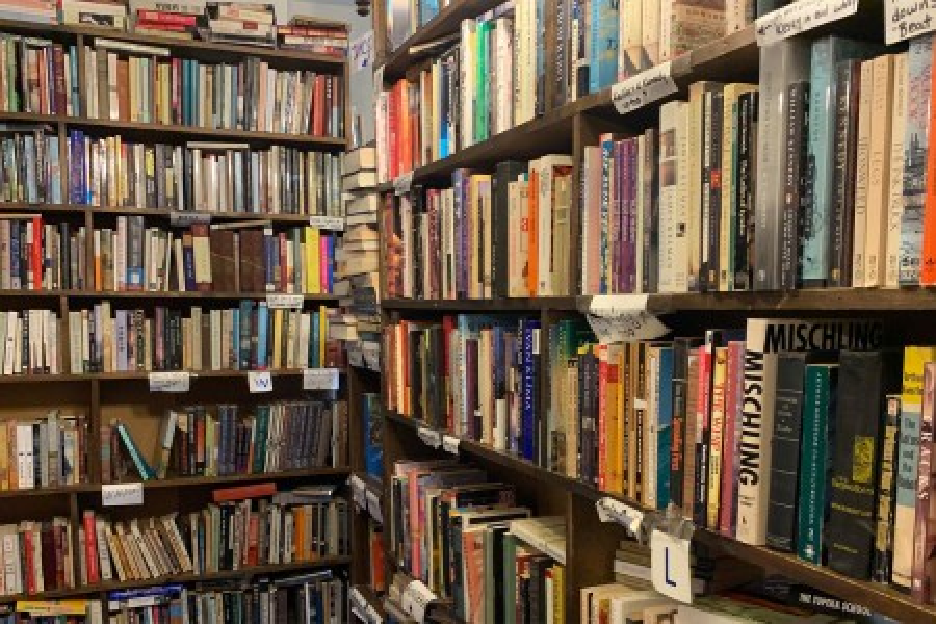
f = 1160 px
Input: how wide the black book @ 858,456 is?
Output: 1.6 inches
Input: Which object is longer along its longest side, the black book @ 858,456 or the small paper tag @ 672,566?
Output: the black book
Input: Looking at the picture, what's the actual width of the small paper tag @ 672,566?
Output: 1.8 inches
